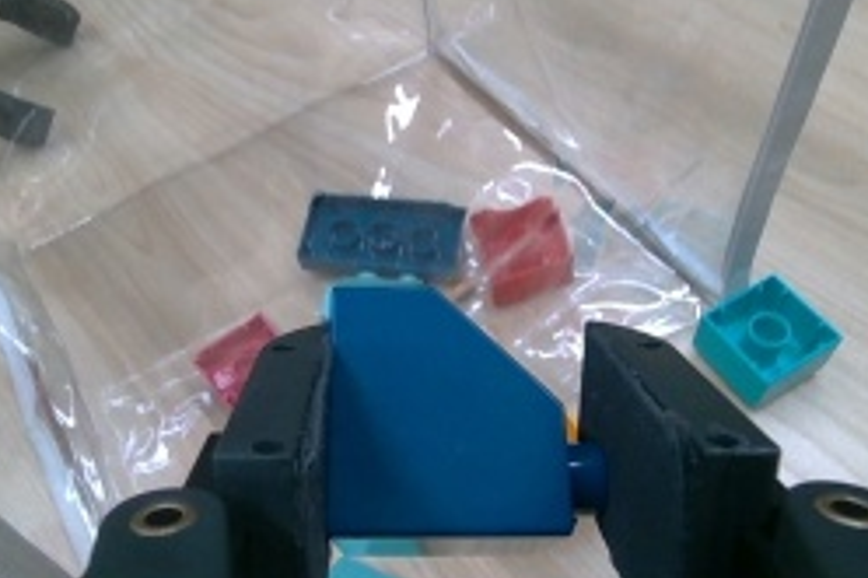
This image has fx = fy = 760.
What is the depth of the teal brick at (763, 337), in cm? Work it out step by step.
Real size ≈ 3.5 cm
Endpoints: (728, 297), (800, 378)
Apparent size = √((800 - 728)² + (378 - 297)²) = 108 px
Depth = focal length × real size / apparent size = 760 × 3.5 / 108 = 24.6 cm
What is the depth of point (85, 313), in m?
0.322
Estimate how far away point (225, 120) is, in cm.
37.5
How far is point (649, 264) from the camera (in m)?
0.295
